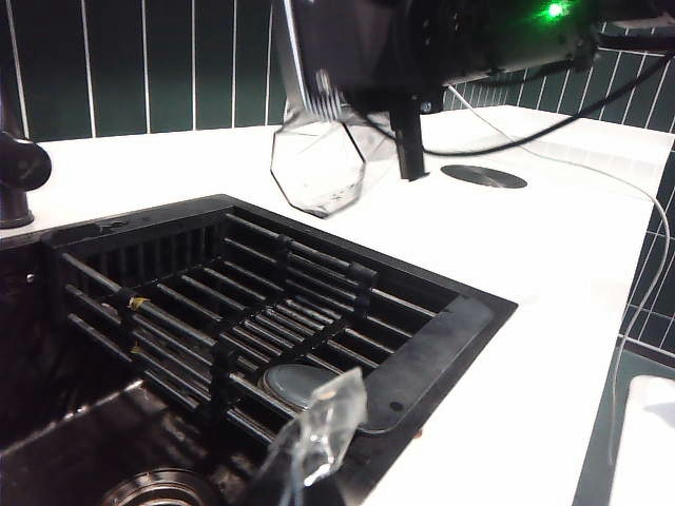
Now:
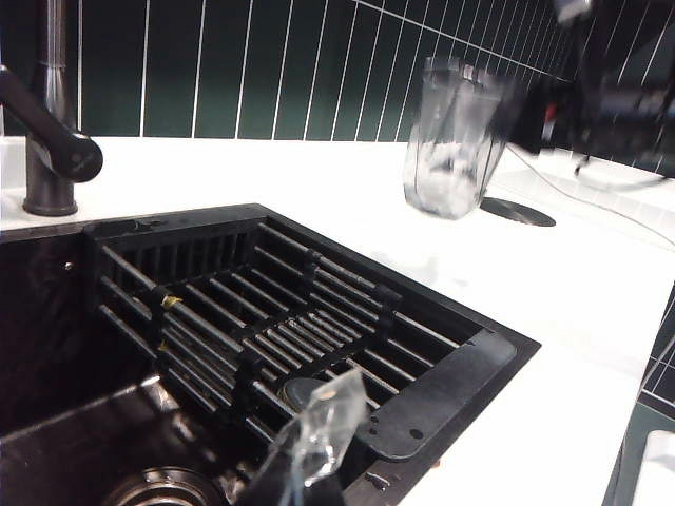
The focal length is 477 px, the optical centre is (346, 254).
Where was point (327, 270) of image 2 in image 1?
[300, 254]
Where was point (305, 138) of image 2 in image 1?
[267, 123]
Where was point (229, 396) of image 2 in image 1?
[208, 391]
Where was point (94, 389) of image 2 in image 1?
[75, 400]
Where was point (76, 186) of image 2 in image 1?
[29, 194]
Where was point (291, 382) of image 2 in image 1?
[271, 370]
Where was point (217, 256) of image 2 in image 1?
[187, 252]
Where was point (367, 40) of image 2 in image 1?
hidden
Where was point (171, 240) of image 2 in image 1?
[135, 241]
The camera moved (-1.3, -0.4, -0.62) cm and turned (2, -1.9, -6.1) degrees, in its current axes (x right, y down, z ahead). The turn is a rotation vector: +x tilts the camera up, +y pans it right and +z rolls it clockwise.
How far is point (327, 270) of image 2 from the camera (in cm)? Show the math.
Same point in image 1: (300, 254)
Lens distortion: small
Without the rotation = (300, 254) rotated by (-2, 1.9, 6.1) degrees = (315, 267)
Parallax in x = 315 - 327 = -12 px
Pixels from centre = 315 - 346 = -31 px
Depth = (focal length · move right - pixels from centre · move ahead) / parallax = (477 · (-1.3) - (-31) · (-0.62)) / (-12) = (-620.1 - 19.22) / (-12) = -639.32 / (-12) = 53.3 cm
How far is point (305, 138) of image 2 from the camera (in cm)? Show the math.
Same point in image 1: (267, 123)
Lens distortion: small
Without the rotation = (267, 123) rotated by (-2, 1.9, 6.1) degrees = (297, 135)
Parallax in x = 297 - 305 = -8 px, too small to triangulate
Depth by eye ≈ 85.2 cm
